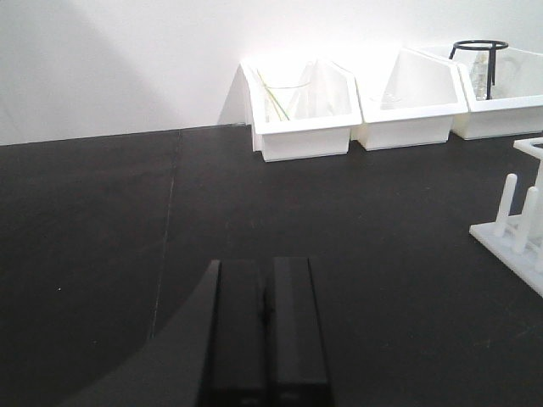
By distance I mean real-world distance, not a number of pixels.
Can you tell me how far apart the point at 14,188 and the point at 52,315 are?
0.315 meters

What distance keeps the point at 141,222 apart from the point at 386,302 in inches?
11.64

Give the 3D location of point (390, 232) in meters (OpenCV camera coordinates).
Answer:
(0.139, 0.051, 0.454)

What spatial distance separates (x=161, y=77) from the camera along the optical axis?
2.549ft

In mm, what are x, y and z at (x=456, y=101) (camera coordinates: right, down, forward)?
(291, -126, 628)

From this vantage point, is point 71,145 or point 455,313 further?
point 71,145

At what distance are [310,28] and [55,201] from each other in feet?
1.706

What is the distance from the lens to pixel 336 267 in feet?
1.333

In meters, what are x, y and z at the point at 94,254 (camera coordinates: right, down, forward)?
(-0.179, 0.074, 0.451)

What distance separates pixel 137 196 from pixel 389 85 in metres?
0.531

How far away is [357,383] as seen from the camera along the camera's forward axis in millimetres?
71

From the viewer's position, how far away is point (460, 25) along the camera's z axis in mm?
804

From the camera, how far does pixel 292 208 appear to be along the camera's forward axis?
20.28 inches

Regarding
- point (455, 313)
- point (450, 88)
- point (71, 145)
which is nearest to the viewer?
point (455, 313)

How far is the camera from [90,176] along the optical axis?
0.634 m

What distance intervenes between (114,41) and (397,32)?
20.37 inches

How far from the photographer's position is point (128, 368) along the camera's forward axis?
71 millimetres

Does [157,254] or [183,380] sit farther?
[157,254]

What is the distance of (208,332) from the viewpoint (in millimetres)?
82

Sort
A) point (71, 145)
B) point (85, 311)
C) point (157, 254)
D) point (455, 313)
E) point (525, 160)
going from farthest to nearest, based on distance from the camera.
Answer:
point (71, 145)
point (525, 160)
point (157, 254)
point (85, 311)
point (455, 313)

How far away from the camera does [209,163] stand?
25.76 inches

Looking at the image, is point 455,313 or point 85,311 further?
point 85,311

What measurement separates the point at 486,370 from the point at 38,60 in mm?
784
